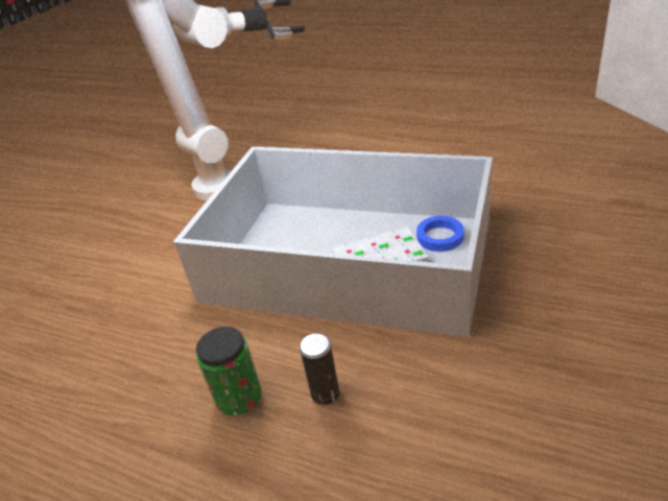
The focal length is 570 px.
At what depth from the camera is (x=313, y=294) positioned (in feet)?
3.804

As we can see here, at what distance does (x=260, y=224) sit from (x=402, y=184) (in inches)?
15.03

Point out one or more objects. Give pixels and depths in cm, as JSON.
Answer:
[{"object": "jar", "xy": [229, 371], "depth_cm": 95.6}, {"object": "can", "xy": [319, 368], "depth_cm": 95.9}]

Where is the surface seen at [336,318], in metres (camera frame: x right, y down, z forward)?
(0.006, 0.141, 1.184)

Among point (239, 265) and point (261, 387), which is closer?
point (261, 387)

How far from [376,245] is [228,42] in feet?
6.187

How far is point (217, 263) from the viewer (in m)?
1.187

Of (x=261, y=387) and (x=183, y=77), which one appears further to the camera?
(x=183, y=77)

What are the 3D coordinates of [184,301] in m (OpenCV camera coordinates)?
(-0.335, 0.113, 1.298)

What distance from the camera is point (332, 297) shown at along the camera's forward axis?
1149 millimetres

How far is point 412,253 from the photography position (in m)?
1.199

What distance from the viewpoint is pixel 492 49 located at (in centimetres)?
226.2

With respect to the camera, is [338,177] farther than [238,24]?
No

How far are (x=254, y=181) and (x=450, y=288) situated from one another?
25.72 inches

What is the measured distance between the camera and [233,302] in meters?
1.251

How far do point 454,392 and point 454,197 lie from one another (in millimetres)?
533

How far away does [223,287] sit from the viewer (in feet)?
4.032

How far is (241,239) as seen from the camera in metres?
1.442
